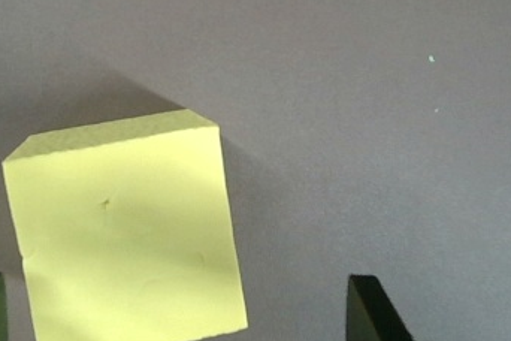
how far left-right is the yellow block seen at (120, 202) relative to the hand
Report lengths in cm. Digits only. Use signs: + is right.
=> -1.5
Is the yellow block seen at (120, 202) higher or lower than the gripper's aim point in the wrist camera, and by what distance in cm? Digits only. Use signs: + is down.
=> -3.1
